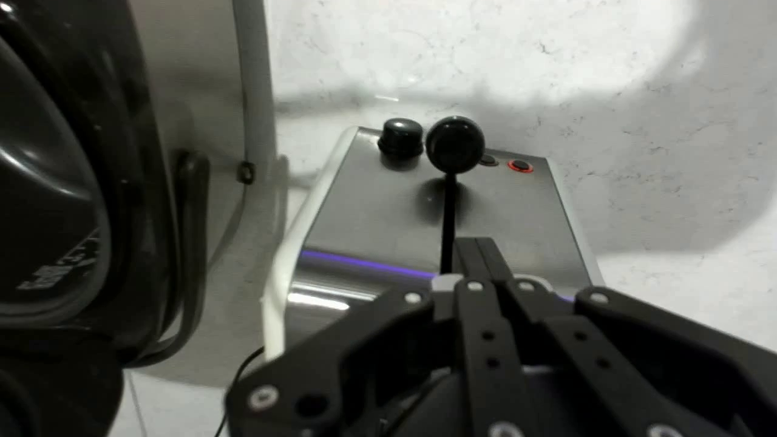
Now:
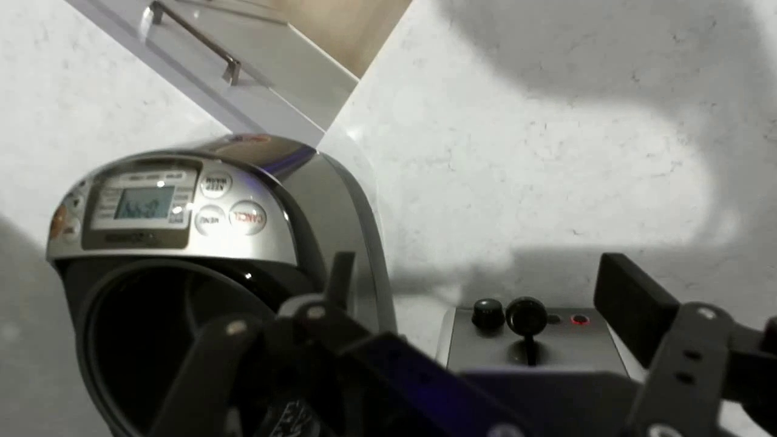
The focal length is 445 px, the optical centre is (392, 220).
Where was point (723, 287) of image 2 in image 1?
[692, 159]
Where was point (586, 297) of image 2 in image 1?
[532, 142]
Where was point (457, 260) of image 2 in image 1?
[374, 61]
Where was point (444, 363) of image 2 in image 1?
[323, 190]
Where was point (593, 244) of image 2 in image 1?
[562, 71]
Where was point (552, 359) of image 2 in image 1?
[477, 208]
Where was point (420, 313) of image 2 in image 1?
[311, 130]
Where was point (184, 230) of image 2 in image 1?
out of view
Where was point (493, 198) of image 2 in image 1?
out of view
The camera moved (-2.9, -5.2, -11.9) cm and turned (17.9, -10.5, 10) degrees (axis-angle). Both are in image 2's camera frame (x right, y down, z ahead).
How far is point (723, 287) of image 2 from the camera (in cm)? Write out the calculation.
Same point in image 1: (692, 159)
Lens distortion: small
Corrected for the turn = (692, 159) rotated by (-17.9, 10.5, -10) degrees = (818, 233)
Shift in x = 818 - 723 = 95 px
Pixels from centre = 818 - 392 = 426 px
Depth = (focal length * move right - pixels from centre * move ahead) / shift = (445 * (-2.9) - 426 * (-11.9)) / 95 = (-1290.5 - (-5069.4)) / 95 = 3778.9 / 95 = 39.8 cm
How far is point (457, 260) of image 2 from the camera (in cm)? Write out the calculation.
Same point in image 1: (374, 61)
Lens distortion: small
Corrected for the turn = (374, 61) rotated by (-17.9, 10.5, -10) degrees = (441, 204)
Shift in y = 204 - 260 = -56 px
Pixels from centre = 204 - 220 = -16 px
Depth = (focal length * move down - pixels from centre * move ahead) / shift = (445 * (-5.2) - (-16) * (-11.9)) / (-56) = (-2314 - 190.4) / (-56) = -2504.4 / (-56) = 44.7 cm
